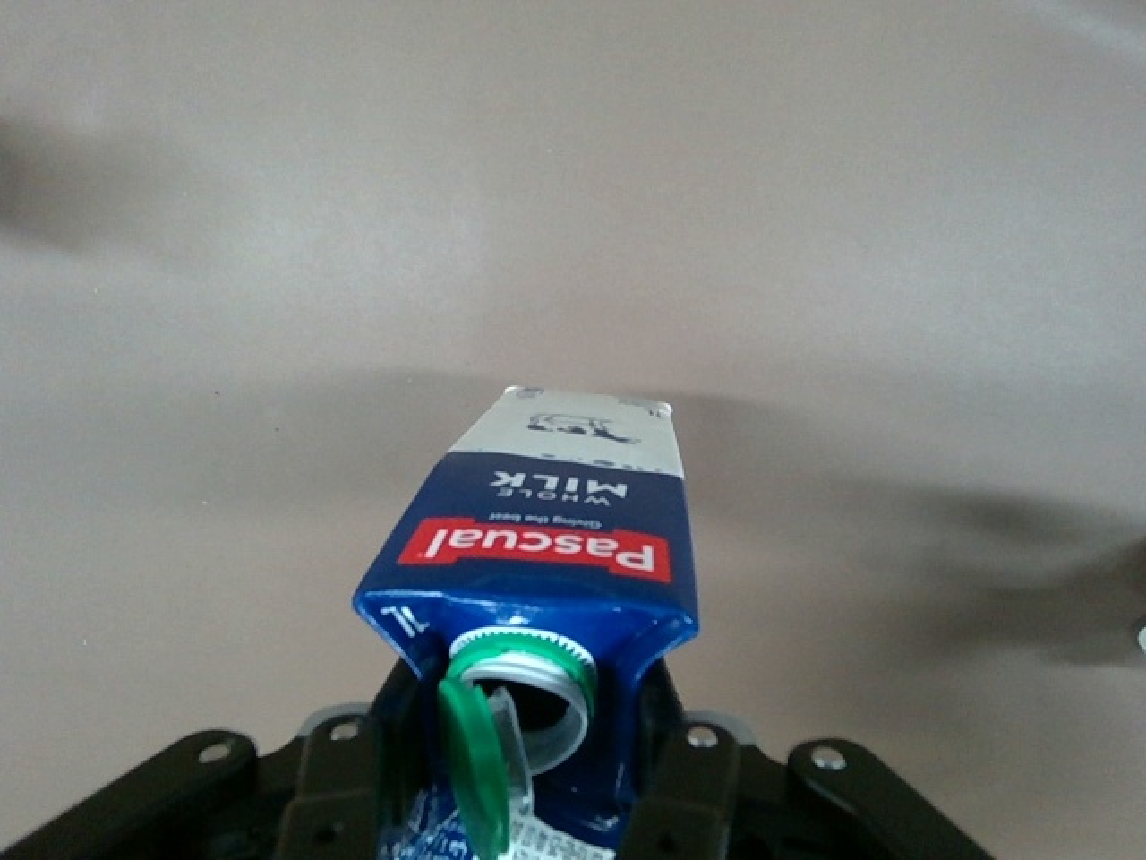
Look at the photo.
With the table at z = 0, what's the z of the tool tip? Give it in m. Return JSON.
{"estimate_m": 0.329}
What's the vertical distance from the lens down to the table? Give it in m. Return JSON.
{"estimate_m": 0.478}
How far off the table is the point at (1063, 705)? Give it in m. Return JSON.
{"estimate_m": 0.000}
